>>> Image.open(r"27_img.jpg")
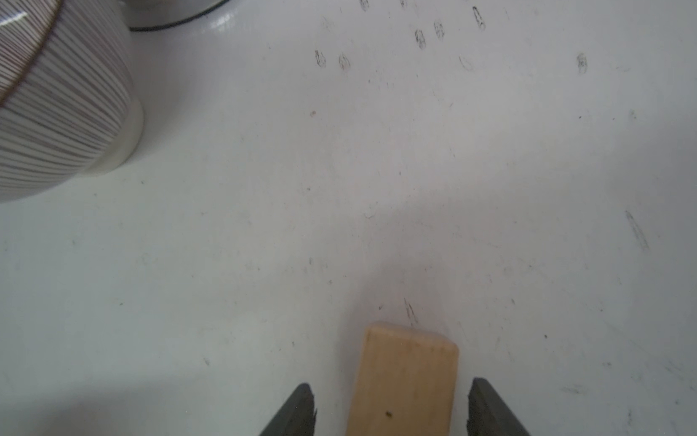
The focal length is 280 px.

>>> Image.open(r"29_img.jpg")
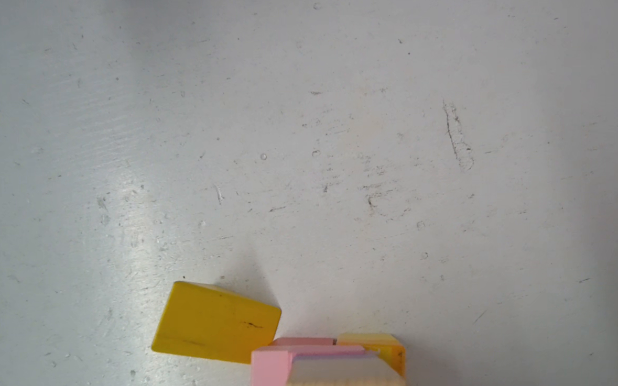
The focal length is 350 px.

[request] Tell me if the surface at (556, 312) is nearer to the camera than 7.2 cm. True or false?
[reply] false
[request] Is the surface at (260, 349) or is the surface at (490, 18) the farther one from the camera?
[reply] the surface at (490, 18)
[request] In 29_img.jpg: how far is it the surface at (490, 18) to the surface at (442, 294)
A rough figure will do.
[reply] 16 cm
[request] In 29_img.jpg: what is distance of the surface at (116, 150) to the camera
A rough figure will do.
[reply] 22 cm
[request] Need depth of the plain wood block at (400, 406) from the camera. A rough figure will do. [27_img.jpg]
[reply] 8 cm
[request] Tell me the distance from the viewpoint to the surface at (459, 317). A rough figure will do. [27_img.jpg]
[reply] 11 cm
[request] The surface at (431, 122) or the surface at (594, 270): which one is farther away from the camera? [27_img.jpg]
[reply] the surface at (431, 122)
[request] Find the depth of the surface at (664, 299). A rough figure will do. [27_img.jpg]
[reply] 9 cm
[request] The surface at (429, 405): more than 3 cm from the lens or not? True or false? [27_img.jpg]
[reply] true
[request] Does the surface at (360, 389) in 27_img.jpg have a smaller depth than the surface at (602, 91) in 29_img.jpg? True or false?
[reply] true
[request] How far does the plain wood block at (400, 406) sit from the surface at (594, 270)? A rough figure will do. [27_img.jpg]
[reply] 9 cm
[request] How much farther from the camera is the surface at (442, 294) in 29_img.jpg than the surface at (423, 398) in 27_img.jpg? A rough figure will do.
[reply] 10 cm
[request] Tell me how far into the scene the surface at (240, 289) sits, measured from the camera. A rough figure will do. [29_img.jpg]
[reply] 19 cm
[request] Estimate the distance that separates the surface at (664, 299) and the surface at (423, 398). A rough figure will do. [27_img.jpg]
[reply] 10 cm
